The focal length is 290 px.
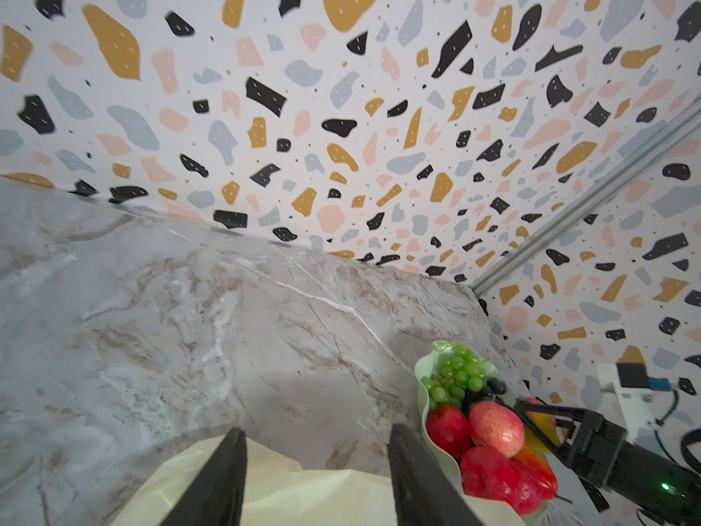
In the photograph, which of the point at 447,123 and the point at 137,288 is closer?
the point at 137,288

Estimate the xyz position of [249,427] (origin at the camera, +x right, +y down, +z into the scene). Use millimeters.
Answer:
(-111, 169, 307)

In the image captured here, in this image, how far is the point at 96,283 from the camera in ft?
1.000

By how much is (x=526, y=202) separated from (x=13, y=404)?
2.633 feet

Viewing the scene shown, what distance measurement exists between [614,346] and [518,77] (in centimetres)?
51.1

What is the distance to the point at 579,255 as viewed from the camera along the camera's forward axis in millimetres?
693

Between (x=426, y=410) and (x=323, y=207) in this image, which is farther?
(x=323, y=207)

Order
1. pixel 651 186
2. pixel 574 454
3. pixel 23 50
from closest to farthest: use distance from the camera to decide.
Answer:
pixel 23 50 → pixel 574 454 → pixel 651 186

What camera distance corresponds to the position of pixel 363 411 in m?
0.400

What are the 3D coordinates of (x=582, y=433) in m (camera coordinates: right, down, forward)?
(0.255, 0.179, 0.354)

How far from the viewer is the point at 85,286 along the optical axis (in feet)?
0.971

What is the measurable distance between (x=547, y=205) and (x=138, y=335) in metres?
0.768

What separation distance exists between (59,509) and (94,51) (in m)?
0.389

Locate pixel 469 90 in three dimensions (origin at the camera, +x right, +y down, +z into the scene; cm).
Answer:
(16.2, -22.4, 44.1)

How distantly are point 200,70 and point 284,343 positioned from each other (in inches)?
12.75

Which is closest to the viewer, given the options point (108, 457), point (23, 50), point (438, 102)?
point (108, 457)

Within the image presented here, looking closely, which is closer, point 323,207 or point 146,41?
point 146,41

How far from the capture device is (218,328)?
14.00 inches

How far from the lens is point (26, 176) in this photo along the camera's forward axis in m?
0.331

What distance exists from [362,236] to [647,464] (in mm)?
457

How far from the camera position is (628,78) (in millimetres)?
503

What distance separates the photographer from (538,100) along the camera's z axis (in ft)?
1.590

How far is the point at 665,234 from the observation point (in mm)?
602
